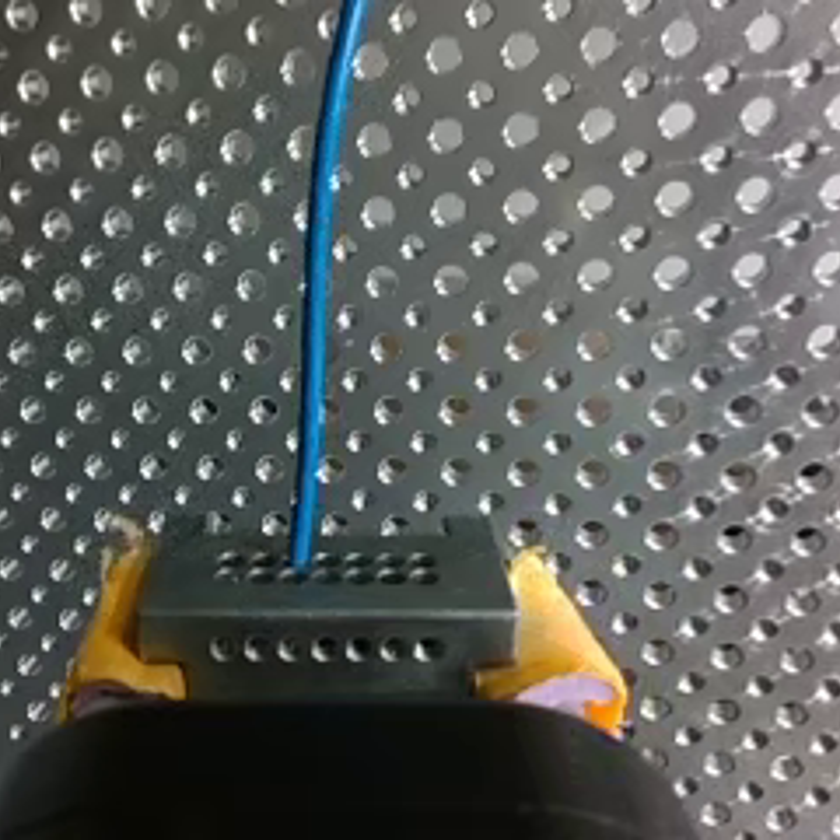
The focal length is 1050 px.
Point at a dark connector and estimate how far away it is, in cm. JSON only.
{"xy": [330, 586], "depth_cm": 12.8}
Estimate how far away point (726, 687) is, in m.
0.332
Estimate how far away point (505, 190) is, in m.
0.291
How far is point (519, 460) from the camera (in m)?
0.322
